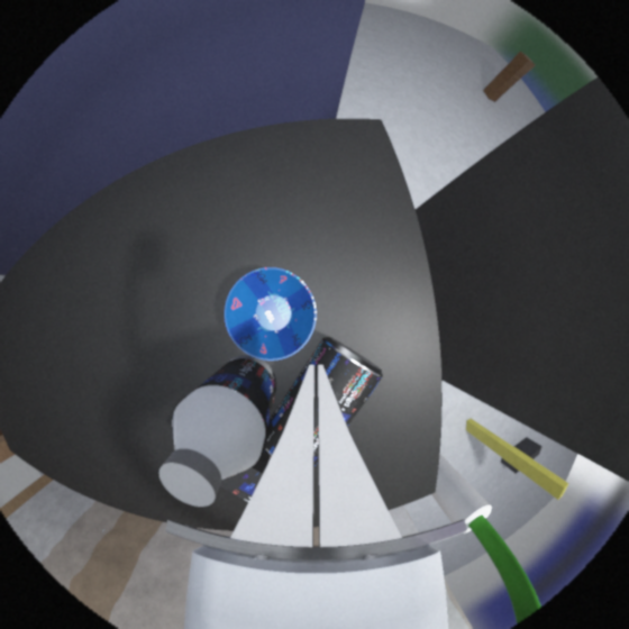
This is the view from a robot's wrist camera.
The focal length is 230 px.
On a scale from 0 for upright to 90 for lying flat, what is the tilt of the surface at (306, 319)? Around 35°
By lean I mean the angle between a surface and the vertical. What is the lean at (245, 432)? Around 30°
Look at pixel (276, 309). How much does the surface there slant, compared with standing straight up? Around 90°
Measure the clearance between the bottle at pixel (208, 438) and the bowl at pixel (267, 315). Around 9 mm
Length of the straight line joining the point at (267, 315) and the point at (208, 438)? Around 144 mm
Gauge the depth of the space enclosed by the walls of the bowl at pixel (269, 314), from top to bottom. Around 31 mm
